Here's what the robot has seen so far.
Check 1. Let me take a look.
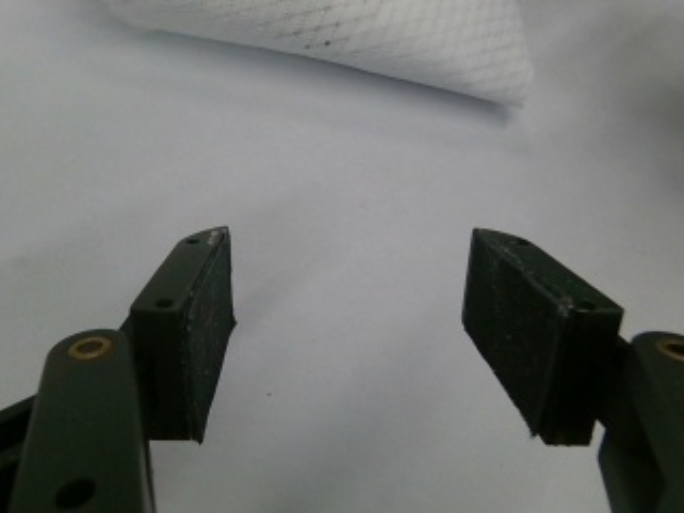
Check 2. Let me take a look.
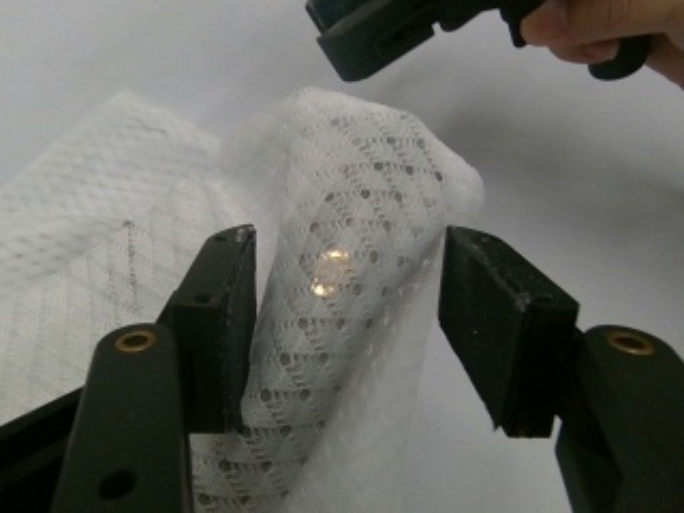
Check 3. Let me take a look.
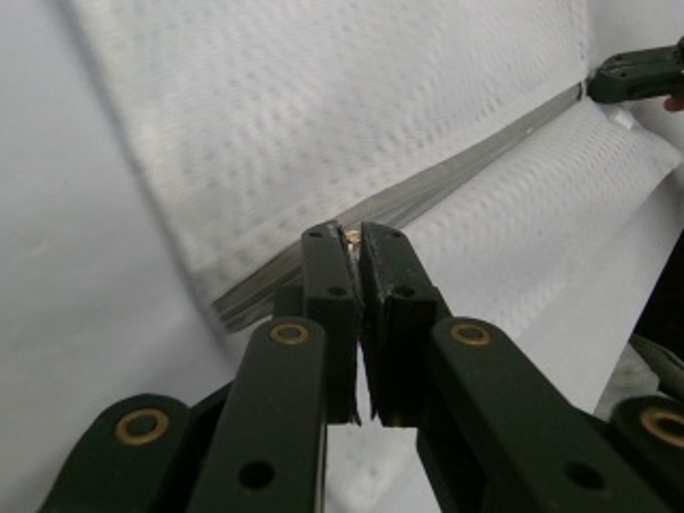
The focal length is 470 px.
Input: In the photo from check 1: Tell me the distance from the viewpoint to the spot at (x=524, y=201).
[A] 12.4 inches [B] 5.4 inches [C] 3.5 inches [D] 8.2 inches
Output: [D] 8.2 inches
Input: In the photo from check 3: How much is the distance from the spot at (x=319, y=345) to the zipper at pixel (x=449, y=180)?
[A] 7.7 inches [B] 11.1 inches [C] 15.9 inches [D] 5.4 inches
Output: [D] 5.4 inches
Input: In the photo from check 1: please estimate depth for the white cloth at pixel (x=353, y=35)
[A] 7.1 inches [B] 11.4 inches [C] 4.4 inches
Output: [A] 7.1 inches
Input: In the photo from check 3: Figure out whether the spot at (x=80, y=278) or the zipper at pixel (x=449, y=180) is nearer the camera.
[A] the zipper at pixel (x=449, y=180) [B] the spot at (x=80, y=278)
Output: [B] the spot at (x=80, y=278)
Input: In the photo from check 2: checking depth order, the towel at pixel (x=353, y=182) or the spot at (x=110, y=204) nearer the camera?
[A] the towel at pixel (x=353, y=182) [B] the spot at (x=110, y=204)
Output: [A] the towel at pixel (x=353, y=182)
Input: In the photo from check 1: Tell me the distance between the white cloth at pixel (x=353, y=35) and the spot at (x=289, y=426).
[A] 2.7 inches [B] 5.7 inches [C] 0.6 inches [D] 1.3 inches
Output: [B] 5.7 inches
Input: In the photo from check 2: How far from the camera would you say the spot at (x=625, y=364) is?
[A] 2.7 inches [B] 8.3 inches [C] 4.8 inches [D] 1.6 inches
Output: [A] 2.7 inches
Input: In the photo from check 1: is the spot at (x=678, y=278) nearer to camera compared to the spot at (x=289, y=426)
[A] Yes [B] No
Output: [B] No
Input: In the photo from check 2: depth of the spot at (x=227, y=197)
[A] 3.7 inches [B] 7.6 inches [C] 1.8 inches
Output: [B] 7.6 inches
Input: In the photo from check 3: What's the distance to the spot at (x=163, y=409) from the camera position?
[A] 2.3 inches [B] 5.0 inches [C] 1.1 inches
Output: [A] 2.3 inches
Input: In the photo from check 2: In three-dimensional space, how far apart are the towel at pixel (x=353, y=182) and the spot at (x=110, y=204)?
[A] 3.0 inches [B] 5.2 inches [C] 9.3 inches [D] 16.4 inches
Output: [B] 5.2 inches
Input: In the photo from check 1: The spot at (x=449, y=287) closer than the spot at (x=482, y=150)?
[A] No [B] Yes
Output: [B] Yes
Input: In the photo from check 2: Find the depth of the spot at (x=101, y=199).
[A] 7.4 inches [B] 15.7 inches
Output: [A] 7.4 inches
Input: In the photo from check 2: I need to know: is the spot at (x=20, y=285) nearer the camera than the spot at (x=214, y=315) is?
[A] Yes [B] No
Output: [B] No
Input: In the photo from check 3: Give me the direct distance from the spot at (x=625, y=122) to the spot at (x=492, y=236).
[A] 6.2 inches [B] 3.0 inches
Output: [A] 6.2 inches
